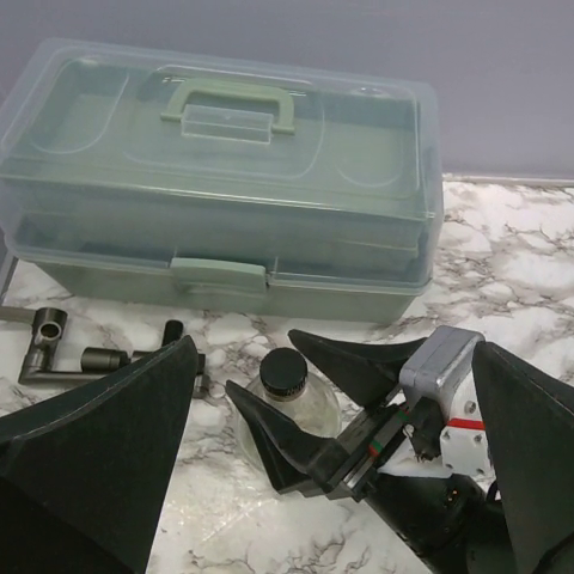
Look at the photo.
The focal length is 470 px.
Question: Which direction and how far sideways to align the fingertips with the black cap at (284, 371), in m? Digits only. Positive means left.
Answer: 0.035

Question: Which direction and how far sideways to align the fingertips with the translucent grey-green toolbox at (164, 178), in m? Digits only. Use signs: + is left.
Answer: 0.154

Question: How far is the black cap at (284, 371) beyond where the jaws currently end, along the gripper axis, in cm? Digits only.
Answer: 6.1

